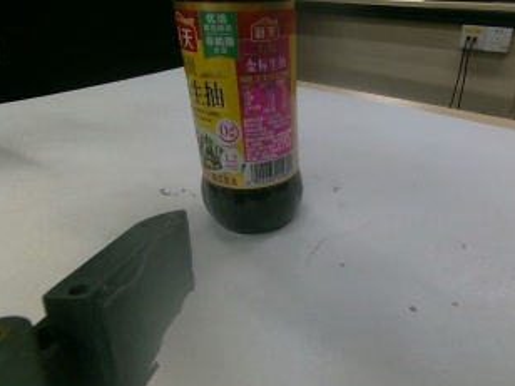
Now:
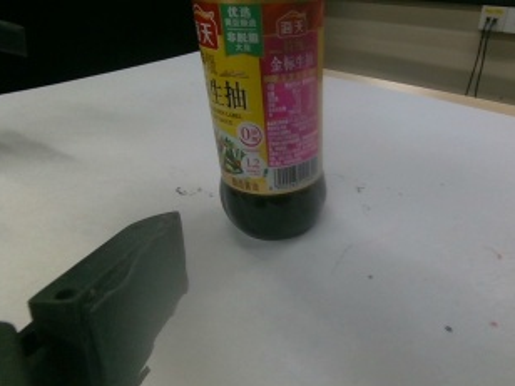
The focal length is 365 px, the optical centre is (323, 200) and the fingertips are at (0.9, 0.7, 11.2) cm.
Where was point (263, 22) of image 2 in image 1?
[238, 27]
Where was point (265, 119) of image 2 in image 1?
[241, 116]
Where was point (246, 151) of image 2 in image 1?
[225, 147]
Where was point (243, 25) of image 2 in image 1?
[220, 30]
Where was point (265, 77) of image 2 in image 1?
[241, 77]
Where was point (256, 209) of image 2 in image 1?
[235, 205]
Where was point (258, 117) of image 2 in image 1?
[235, 115]
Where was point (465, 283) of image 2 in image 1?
[431, 269]
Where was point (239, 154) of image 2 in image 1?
[218, 150]
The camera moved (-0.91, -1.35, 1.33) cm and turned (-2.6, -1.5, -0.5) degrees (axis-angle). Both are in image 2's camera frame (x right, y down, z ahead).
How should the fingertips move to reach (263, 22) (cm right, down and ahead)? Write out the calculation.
In image 1: (238, 27)
Lens distortion: small
With the camera's turn undone = (238, 27) rotated by (2.6, 1.5, 0.5) degrees = (248, 7)
Disparity in x = 248 - 263 = -15 px
Pixels from centre = 248 - 323 = -75 px
Depth = (focal length * move right - pixels from centre * move ahead) / disparity = (365 * (-0.91) - (-75) * 1.33) / (-15) = (-332.15 - (-99.75)) / (-15) = -232.4 / (-15) = 15.5 cm
Right of the camera = (x - centre x) * depth / focal length = (263 - 323) * 15.5 / 365 = -2.5 cm
Down from the camera = (y - centre y) * depth / focal length = (22 - 200) * 15.5 / 365 = -7.6 cm
Offset = (right, down, depth) - fingertips = (-2.5, -7.6, 15.5) - (0.9, 0.7, 11.2) = (-3.4, -8.3, 4.3) cm
Between the fingers? no
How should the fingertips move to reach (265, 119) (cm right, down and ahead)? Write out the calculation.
In image 1: (241, 116)
Lens distortion: small
With the camera's turn undone = (241, 116) rotated by (2.6, 1.5, 0.5) degrees = (251, 98)
Disparity in y = 98 - 119 = -21 px
Pixels from centre = 98 - 200 = -102 px
Depth = (focal length * move down - pixels from centre * move ahead) / disparity = (365 * (-1.35) - (-102) * 1.33) / (-21) = (-492.75 - (-135.66)) / (-21) = -357.09 / (-21) = 17.0 cm
Right of the camera = (x - centre x) * depth / focal length = (265 - 323) * 17.0 / 365 = -2.7 cm
Down from the camera = (y - centre y) * depth / focal length = (119 - 200) * 17.0 / 365 = -3.8 cm
Offset = (right, down, depth) - fingertips = (-2.7, -3.8, 17.0) - (0.9, 0.7, 11.2) = (-3.6, -4.5, 5.8) cm
Between the fingers? no
